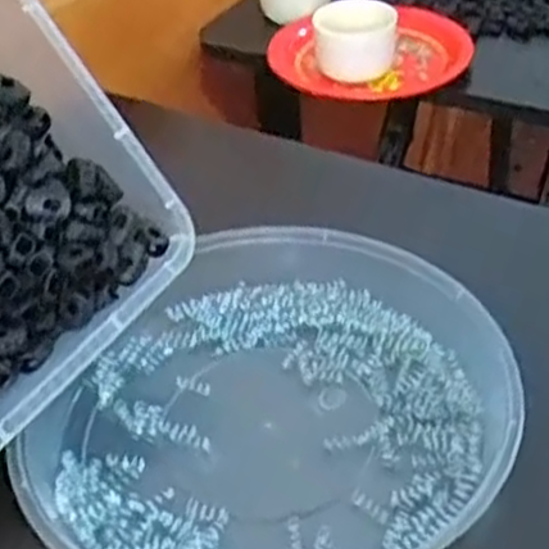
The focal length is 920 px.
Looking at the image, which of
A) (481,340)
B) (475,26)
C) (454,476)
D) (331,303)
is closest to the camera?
(454,476)

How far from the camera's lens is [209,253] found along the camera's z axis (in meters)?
0.538

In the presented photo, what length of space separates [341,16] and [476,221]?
0.714ft

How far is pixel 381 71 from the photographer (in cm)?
73.4

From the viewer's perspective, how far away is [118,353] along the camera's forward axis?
504mm

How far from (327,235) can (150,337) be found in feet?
0.379

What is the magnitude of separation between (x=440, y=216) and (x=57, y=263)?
290 mm

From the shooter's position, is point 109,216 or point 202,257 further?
point 202,257

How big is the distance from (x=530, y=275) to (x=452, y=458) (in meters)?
0.213

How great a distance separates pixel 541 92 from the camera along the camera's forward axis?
71.4 cm

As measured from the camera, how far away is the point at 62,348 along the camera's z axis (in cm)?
43.2

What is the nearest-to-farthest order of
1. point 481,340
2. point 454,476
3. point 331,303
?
point 454,476
point 481,340
point 331,303

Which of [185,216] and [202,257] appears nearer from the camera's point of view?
[185,216]

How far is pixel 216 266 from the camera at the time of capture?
53.9 cm

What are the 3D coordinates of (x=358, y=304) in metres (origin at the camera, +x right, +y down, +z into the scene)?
(0.048, 0.017, 0.521)

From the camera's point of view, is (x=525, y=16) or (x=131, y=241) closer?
(x=131, y=241)

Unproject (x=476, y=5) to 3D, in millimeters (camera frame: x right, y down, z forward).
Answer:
(182, -242, 808)

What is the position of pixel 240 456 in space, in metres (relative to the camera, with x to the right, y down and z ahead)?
(-0.016, 0.087, 0.451)

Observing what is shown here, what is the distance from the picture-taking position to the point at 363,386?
0.482 m

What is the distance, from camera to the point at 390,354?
0.493 metres

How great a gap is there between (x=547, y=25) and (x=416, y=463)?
20.07 inches

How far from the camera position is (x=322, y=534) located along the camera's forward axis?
0.413 m

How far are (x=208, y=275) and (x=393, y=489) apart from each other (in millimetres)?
174
